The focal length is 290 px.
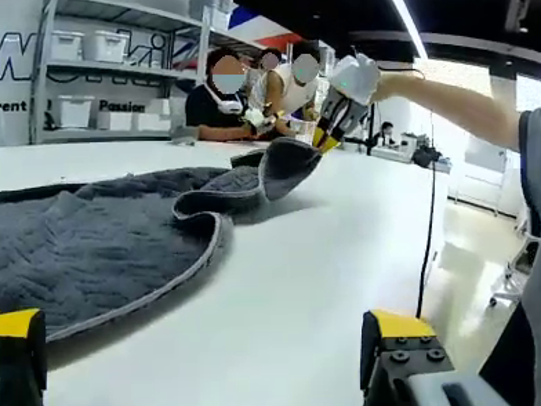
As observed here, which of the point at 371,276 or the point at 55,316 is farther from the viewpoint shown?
the point at 371,276

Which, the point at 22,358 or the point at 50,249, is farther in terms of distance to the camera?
the point at 50,249

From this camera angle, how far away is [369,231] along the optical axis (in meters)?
0.45

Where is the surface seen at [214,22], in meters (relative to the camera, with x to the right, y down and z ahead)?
(-0.626, -2.268, 3.138)

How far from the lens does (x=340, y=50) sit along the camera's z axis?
5.75 meters

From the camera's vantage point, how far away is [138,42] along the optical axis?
2.95m

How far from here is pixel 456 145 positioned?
506.2 cm

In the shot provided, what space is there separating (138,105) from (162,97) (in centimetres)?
35.5

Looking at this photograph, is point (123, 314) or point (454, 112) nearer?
point (123, 314)

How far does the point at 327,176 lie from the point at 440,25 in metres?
5.29

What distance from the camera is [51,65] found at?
171.9 cm

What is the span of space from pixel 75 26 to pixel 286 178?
121.28 inches

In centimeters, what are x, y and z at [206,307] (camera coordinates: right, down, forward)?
(-4.9, 8.4, 22.0)

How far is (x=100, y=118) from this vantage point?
2412mm

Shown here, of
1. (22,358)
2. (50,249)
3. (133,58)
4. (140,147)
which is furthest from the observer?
(133,58)

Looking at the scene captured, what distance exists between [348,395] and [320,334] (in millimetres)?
62

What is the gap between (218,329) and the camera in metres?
0.20

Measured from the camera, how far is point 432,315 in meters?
0.23

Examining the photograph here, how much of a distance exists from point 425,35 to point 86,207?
6006 mm

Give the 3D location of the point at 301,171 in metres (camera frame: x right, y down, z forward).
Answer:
(0.056, -0.055, 0.524)

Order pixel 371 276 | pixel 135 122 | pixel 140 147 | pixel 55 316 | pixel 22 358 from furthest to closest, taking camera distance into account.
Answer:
pixel 135 122
pixel 140 147
pixel 371 276
pixel 55 316
pixel 22 358

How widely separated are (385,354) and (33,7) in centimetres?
346.3

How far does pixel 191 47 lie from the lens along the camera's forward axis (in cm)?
343.5
